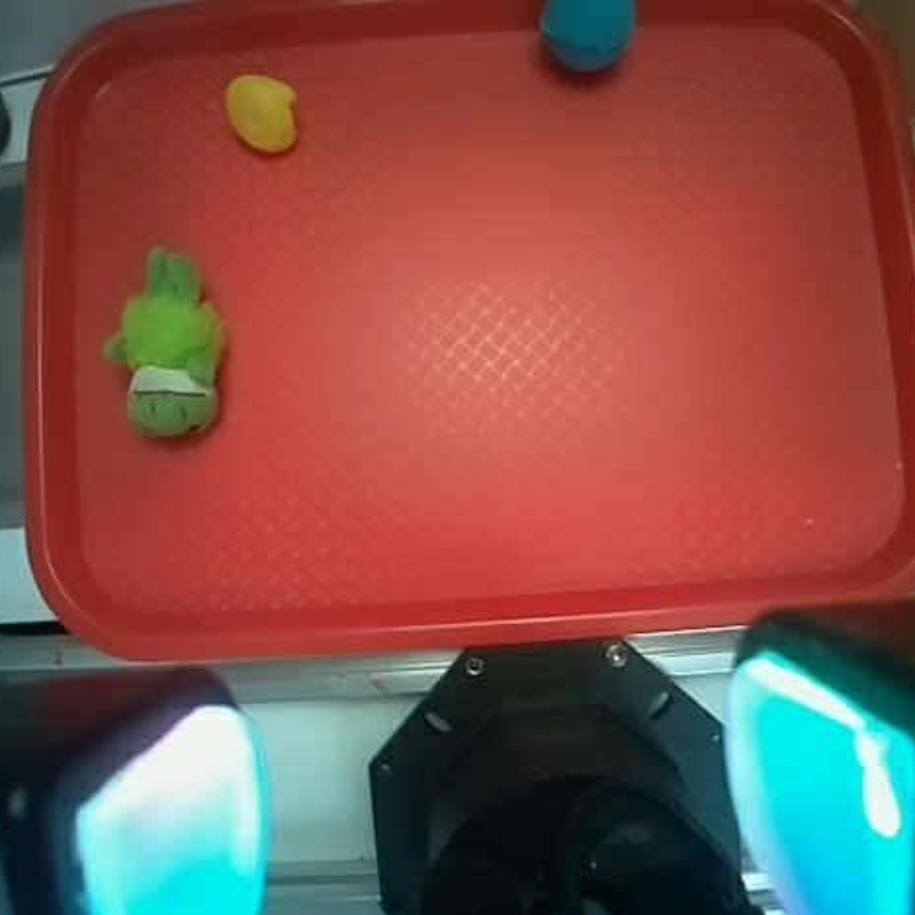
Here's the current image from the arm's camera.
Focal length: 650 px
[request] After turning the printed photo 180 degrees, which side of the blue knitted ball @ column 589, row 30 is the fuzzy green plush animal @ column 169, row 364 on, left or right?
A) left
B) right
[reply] B
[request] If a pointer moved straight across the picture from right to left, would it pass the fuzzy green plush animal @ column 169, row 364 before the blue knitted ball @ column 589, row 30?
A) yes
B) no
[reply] B
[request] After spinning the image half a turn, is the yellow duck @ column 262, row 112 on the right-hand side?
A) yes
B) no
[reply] A
